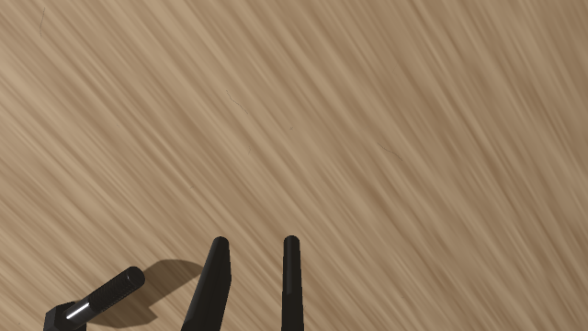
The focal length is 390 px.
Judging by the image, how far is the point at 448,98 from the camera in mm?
177

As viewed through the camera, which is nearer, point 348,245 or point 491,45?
point 491,45

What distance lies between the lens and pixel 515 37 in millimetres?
169

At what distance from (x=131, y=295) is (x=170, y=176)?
0.247 feet

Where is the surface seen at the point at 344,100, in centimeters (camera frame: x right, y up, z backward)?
(2.3, 3.0, -17.8)

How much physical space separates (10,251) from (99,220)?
53 millimetres

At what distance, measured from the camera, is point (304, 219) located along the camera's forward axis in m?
0.197

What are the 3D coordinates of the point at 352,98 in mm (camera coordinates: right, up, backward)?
(27, 31, -177)

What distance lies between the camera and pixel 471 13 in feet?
0.544

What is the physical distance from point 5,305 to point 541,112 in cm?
29.5

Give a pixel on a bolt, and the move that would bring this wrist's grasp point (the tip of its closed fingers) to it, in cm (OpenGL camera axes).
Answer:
(94, 302), offset (-9.1, -4.3, -8.5)

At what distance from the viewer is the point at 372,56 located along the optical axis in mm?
171

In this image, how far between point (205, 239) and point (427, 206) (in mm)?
115

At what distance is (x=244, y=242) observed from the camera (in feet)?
0.660

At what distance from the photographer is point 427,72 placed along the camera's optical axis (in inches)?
6.83

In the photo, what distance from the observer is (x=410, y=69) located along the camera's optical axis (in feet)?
0.568

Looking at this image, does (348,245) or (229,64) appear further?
(348,245)

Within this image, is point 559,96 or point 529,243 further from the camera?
point 529,243
